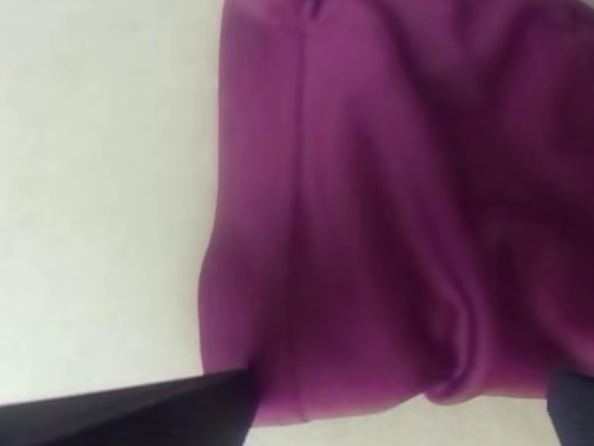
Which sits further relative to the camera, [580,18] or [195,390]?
[580,18]

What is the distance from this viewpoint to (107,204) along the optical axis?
0.500 feet

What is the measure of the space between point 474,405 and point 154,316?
0.10 m

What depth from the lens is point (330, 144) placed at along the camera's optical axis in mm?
136

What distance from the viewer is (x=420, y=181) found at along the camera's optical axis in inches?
5.17

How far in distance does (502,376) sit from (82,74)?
166mm

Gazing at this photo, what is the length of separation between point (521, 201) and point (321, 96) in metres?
0.07

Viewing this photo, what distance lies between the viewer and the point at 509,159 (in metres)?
0.14

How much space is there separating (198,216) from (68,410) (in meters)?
0.09

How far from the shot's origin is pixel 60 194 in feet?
0.50

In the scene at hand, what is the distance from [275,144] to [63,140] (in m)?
0.08

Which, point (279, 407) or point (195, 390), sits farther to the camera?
point (279, 407)

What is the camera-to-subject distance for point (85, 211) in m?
0.15

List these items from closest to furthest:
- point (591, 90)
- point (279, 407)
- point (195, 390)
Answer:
point (195, 390) → point (279, 407) → point (591, 90)

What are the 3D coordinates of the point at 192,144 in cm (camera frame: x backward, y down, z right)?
(-15.9, -2.5, -3.4)

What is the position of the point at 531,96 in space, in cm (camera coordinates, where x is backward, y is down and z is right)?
(-14.4, -4.1, 7.2)

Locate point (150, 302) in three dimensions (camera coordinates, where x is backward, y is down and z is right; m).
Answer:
(-0.145, 0.023, -0.044)

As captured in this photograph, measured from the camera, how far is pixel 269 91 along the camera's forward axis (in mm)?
144

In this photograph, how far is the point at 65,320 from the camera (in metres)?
0.14

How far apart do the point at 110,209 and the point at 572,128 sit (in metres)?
0.15

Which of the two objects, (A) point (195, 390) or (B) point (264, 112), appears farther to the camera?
(B) point (264, 112)

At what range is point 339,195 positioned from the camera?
0.13 metres

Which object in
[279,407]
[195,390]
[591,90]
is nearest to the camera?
[195,390]
